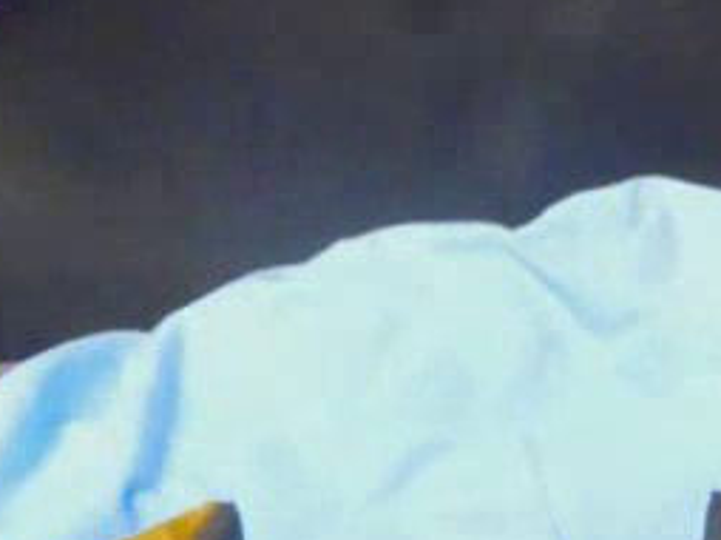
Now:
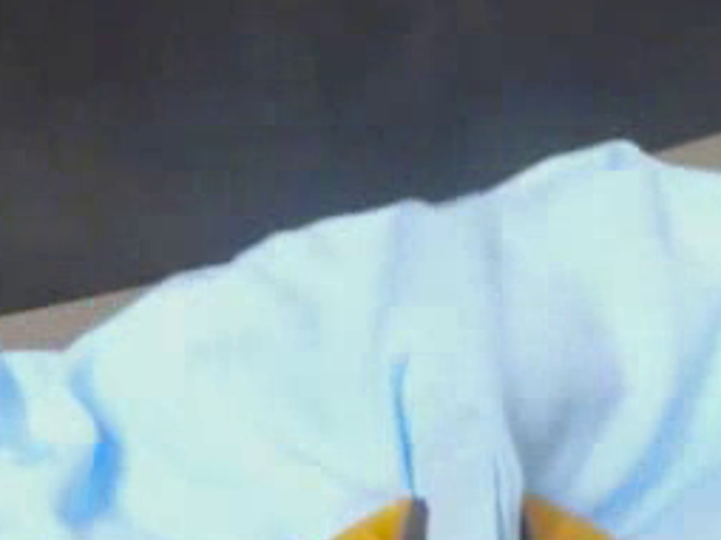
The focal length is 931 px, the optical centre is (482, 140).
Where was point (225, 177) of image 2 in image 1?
[330, 221]
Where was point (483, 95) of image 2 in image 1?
[583, 158]
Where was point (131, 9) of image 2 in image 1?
[250, 61]
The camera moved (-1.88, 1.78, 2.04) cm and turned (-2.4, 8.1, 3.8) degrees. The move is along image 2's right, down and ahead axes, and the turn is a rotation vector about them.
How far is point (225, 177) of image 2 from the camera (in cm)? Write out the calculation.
In image 1: (330, 221)
Lens distortion: too large to triangulate
Estimated depth: about 51.3 cm
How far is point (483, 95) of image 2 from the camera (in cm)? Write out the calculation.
In image 1: (583, 158)
Lens distortion: small
Without the rotation = (583, 158) rotated by (2.4, -8.1, -3.8) degrees = (451, 117)
Disparity in x = 451 - 483 = -32 px
Pixels from centre = 451 - 482 = -31 px
Depth = (focal length * move right - pixels from centre * move ahead) / disparity = (931 * (-1.88) - (-31) * 2.04) / (-32) = (-1750.28 - (-63.24)) / (-32) = -1687.04 / (-32) = 52.7 cm
